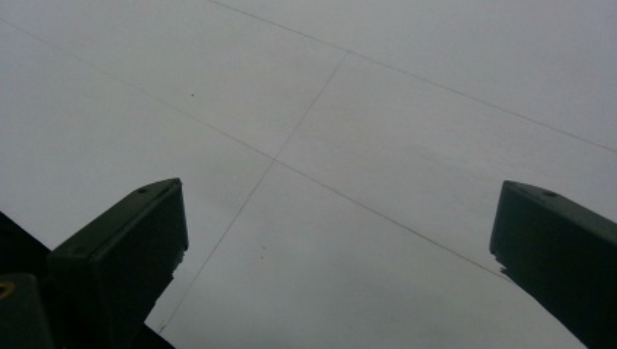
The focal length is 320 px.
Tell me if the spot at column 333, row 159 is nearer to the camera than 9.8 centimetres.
No
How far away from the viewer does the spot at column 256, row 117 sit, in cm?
20.3 centimetres
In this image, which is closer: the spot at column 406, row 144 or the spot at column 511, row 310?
The spot at column 511, row 310
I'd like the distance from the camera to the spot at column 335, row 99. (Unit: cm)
20.3 centimetres
